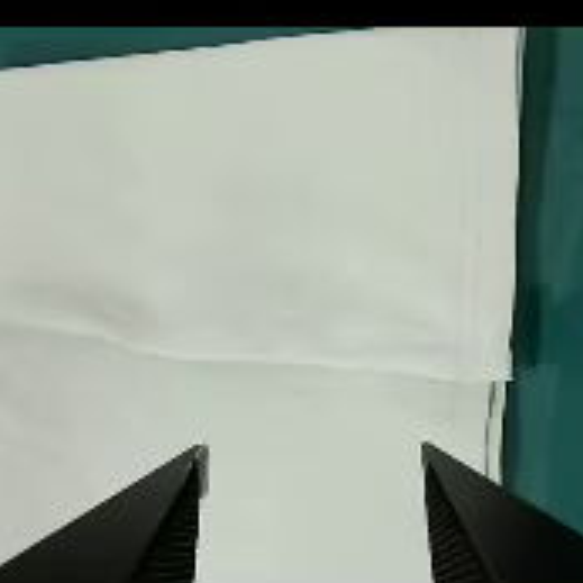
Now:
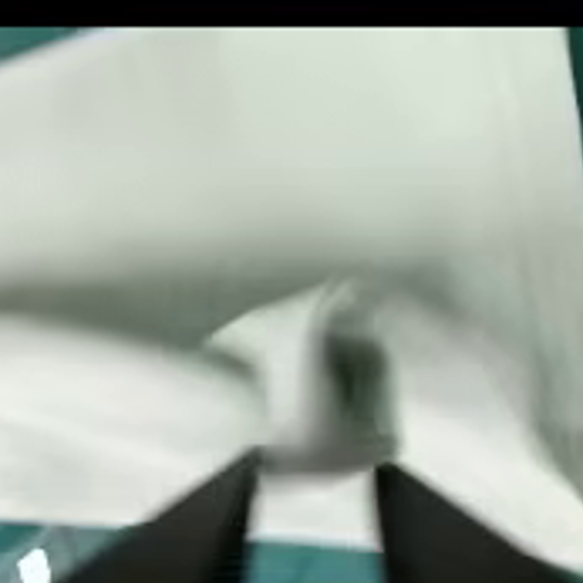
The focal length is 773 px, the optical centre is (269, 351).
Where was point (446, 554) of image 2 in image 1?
on the gripper
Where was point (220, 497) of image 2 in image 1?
on the gripper
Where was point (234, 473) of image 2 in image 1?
on the gripper
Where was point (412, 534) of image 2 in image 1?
on the gripper
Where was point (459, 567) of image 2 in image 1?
on the gripper
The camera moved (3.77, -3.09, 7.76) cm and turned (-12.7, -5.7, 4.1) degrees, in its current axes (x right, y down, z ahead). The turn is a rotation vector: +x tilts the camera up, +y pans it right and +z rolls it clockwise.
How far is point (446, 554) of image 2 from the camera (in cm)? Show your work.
In image 1: it moves with the camera, so can't triangulate
Depth ~ 11.3 cm
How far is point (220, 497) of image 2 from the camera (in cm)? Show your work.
In image 1: it moves with the camera, so can't triangulate
Depth ~ 13.7 cm
